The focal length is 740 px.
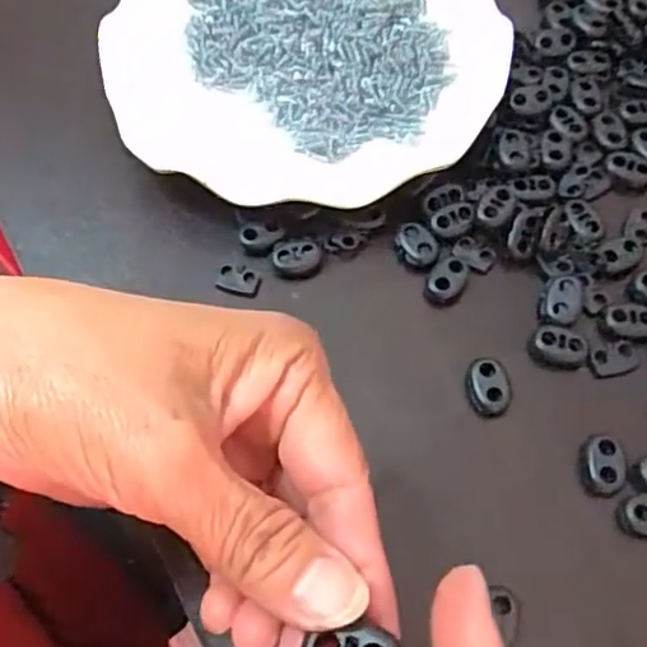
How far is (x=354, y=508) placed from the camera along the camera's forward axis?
0.573 feet

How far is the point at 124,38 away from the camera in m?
0.341

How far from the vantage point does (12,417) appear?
0.160 m

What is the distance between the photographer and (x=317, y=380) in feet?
0.602

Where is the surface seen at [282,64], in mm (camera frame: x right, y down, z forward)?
(-20, -122, 344)

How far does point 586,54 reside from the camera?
35.2 cm

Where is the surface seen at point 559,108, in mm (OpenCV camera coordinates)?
(107, -98, 339)

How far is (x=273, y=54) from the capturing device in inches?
13.61

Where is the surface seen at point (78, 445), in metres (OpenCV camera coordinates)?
(-0.052, 0.026, 0.156)

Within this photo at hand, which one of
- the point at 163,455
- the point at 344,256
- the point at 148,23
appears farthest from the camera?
the point at 148,23

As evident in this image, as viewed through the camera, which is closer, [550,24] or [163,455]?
[163,455]

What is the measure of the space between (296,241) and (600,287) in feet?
0.409

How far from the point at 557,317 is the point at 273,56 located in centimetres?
17.6

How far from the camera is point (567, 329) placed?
29.3 centimetres

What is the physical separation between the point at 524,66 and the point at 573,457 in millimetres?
180

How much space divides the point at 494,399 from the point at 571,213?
0.090 metres

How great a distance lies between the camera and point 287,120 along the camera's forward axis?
336mm

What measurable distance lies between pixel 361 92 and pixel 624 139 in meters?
0.119

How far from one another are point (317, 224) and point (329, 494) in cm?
16.2

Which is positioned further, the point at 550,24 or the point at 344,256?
the point at 550,24

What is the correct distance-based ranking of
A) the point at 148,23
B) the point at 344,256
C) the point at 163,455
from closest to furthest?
1. the point at 163,455
2. the point at 344,256
3. the point at 148,23

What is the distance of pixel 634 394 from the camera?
286mm
